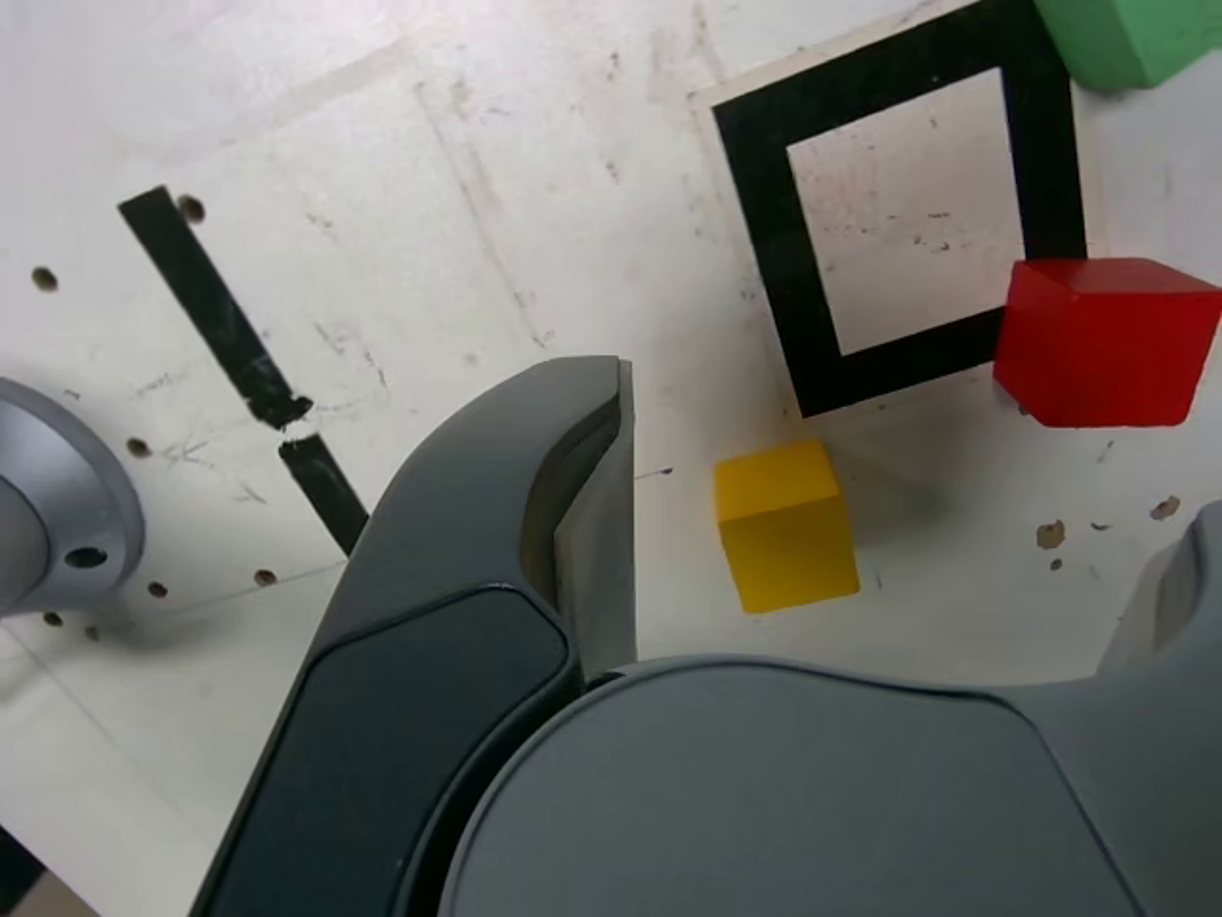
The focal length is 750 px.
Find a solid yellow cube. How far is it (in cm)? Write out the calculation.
Location: (783, 511)
Opposite edges: (768, 452), (801, 603)
Apparent span = sqrt((801 - 768)^2 + (603 - 452)^2) = 155 px
Actual span ≈ 5.3 cm
Distance = focal length * actual span / apparent span = 750 * 5.3 / 155 = 25.6 cm
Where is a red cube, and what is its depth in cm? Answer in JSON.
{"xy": [1110, 335], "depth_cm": 19.9}
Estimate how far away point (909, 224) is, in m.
0.229
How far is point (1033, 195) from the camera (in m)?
0.222
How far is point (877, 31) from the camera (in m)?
0.205
